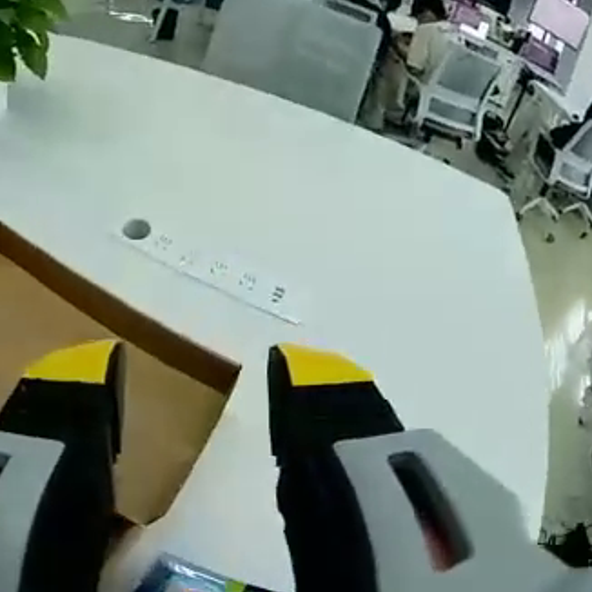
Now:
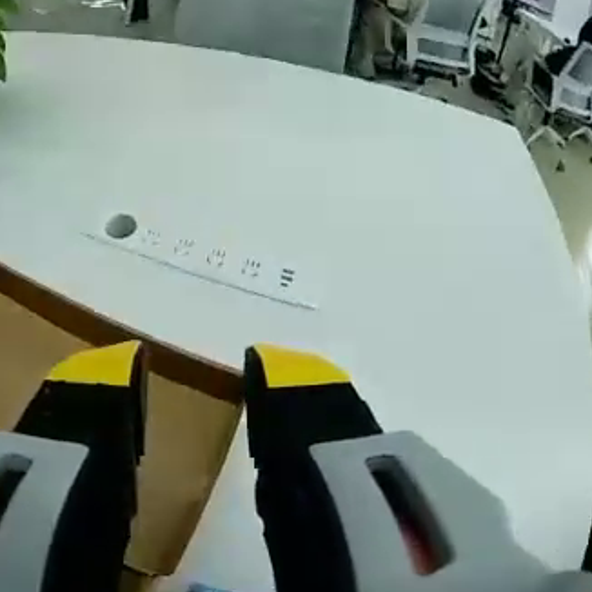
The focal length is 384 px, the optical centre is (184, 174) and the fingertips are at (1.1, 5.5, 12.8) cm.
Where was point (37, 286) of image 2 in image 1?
[71, 271]
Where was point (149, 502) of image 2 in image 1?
[142, 460]
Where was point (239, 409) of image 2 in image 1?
[225, 397]
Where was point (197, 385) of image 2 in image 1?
[189, 372]
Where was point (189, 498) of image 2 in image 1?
[177, 460]
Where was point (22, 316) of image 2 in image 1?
[45, 295]
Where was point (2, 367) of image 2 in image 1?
[25, 335]
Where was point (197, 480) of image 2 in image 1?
[184, 448]
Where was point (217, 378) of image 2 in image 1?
[211, 365]
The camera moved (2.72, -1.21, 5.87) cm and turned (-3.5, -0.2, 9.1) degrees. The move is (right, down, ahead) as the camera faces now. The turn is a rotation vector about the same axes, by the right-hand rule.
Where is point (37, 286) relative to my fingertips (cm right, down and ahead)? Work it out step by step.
Match in image 1: (71, 271)
Lens distortion: too large to triangulate
Estimated depth ≈ 30.7 cm
Right of the camera ≈ -12.9 cm
Down from the camera ≈ 9.8 cm
From the fingertips = (right, down, depth) - fingertips = (-12.9, 9.8, 30.7) - (1.1, 5.5, 12.8) = (-14.0, 4.3, 17.9) cm
Between the fingers? no
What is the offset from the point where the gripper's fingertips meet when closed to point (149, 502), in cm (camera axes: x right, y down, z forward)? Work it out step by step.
Match in image 1: (142, 460)
Lens distortion: too large to triangulate
Estimated depth ≈ 18.1 cm
Right of the camera ≈ -2.3 cm
Down from the camera ≈ 21.5 cm
From the fingertips = (right, down, depth) - fingertips = (-2.3, 21.5, 18.1) - (1.1, 5.5, 12.8) = (-3.4, 16.0, 5.3) cm
Between the fingers? no
